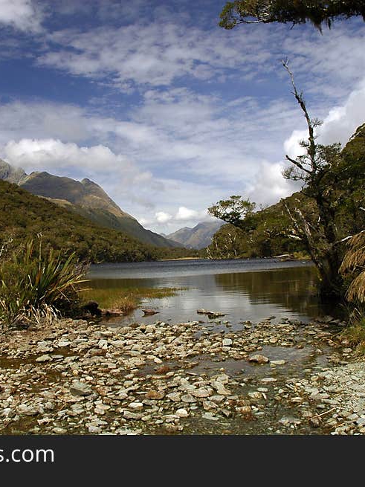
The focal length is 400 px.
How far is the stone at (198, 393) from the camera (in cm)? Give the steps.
Edges: (189, 392), (210, 392)
True size ≈ 37.6 cm
Apparent size = 210 - 189 = 21 px
Depth = focal length · true size / apparent size = 400 · 37.6 / 21 = 716.2 cm
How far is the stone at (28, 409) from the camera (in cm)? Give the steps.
Edges: (16, 407), (37, 413)
True size ≈ 36.0 cm
Apparent size = √((37 - 16)² + (413 - 407)²) = 22 px
Depth = focal length · true size / apparent size = 400 · 36.0 / 22 = 654.5 cm
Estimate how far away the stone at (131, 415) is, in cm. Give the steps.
Edges: (122, 414), (142, 416)
True size ≈ 31.0 cm
Apparent size = √((142 - 122)² + (416 - 414)²) = 20 px
Depth = focal length · true size / apparent size = 400 · 31.0 / 20 = 620.0 cm
